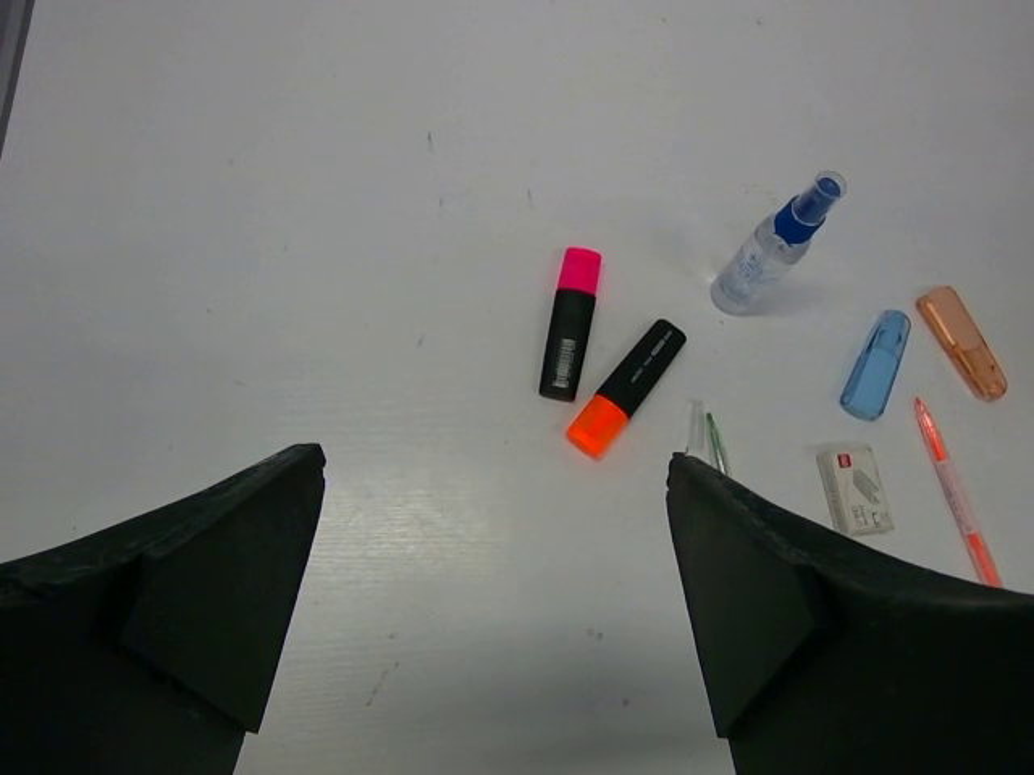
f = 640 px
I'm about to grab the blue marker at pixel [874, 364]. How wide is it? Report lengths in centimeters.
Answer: approximately 2.6 cm
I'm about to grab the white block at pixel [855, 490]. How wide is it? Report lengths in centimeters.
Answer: approximately 3.4 cm
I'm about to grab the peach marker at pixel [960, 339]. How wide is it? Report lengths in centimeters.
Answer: approximately 2.7 cm
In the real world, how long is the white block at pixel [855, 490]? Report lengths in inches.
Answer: approximately 2.2 in
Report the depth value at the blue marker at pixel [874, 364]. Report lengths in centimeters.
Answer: approximately 42.1 cm
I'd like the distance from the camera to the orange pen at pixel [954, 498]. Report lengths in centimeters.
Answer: approximately 40.8 cm
